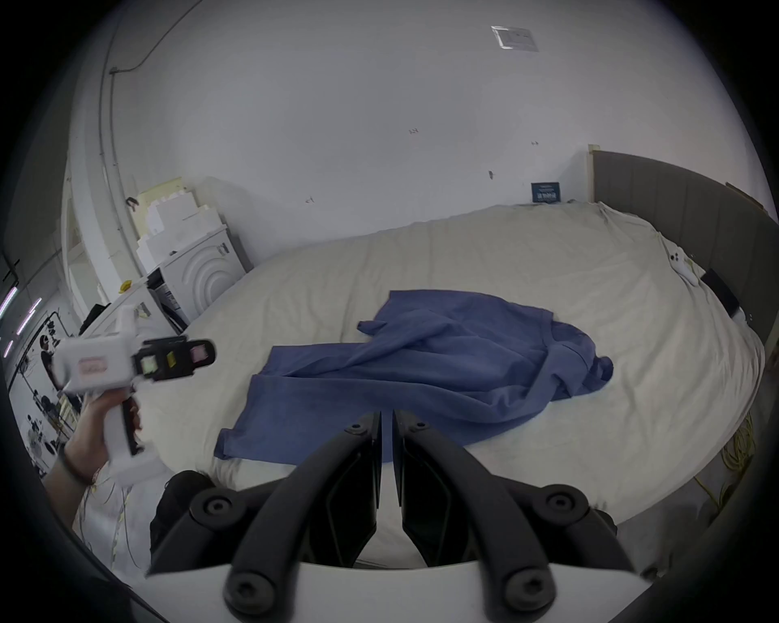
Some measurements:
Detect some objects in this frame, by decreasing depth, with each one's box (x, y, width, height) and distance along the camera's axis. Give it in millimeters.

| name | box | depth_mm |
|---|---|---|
| dark blue box | [531, 183, 30, 20] | 945 |
| white washing machine | [148, 225, 97, 100] | 920 |
| blue shirt | [215, 290, 398, 174] | 305 |

